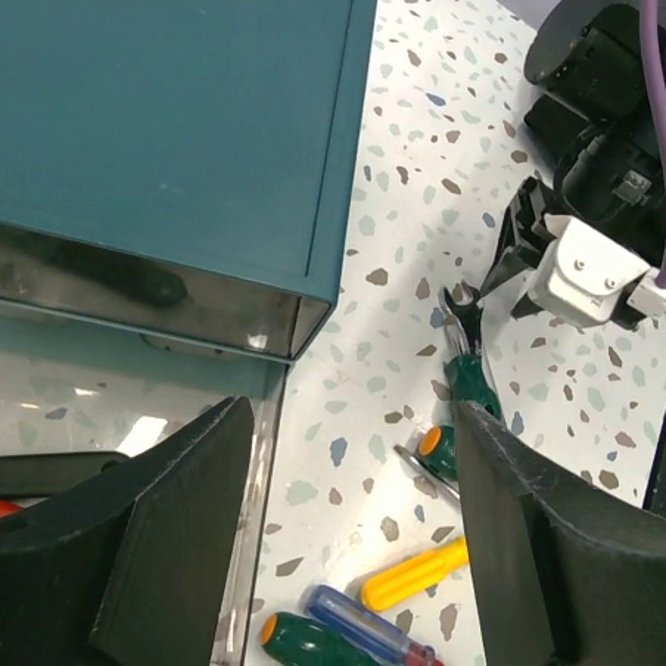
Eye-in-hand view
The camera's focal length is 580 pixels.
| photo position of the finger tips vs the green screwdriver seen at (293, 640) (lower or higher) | higher |
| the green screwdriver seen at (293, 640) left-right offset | 1.6 inches to the left |
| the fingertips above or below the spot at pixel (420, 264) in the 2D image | below |
